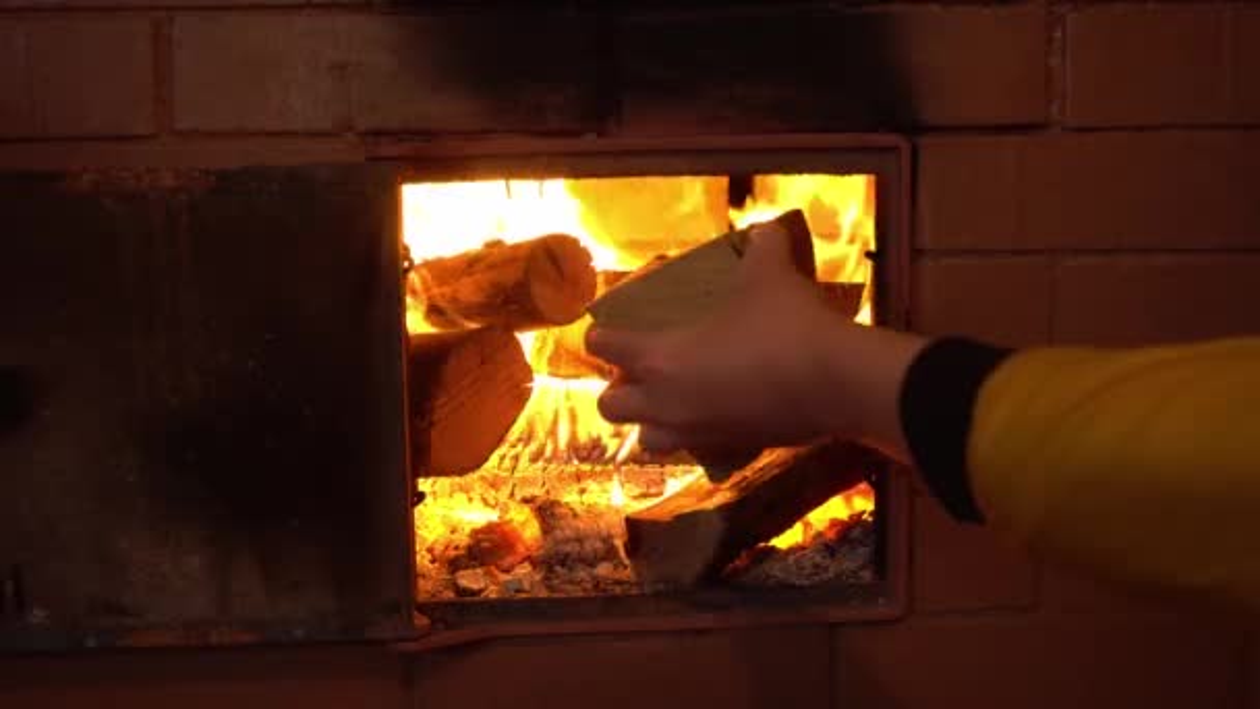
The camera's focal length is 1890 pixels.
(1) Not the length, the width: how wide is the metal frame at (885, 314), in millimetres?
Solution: 306
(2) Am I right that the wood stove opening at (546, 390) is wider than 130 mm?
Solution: Yes
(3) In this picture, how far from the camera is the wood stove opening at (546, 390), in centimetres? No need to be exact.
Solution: 141
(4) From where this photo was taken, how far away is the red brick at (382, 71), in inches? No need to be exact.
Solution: 46
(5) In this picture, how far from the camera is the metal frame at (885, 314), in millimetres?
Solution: 1194
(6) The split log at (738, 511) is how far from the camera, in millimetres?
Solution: 1236
